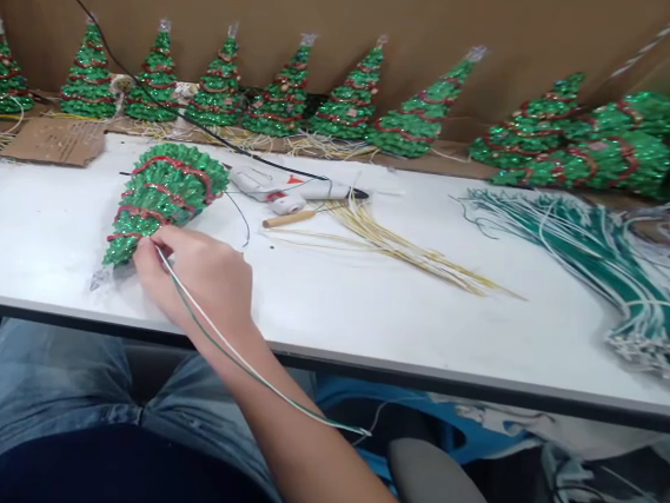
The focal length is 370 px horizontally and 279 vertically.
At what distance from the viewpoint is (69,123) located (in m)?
0.438

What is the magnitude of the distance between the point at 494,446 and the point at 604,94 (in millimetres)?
743

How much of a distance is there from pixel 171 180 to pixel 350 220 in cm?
22.7

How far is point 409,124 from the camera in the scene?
2.155ft

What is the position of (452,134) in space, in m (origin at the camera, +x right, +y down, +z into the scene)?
(0.182, -0.269, 0.791)

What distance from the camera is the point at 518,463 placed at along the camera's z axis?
3.225 ft

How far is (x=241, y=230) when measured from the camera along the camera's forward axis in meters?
0.388

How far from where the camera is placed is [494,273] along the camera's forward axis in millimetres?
483

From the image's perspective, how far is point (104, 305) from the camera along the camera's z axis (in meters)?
0.253

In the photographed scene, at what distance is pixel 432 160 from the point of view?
0.715 m

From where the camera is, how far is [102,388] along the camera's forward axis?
0.412m

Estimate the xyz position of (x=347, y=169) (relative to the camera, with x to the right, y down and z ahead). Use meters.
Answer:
(0.017, -0.149, 0.573)

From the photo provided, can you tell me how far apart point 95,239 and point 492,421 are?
21.58 inches

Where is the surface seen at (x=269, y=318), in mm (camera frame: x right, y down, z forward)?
(-49, 71, 313)

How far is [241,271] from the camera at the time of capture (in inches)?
10.76

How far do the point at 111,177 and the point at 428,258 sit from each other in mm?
353
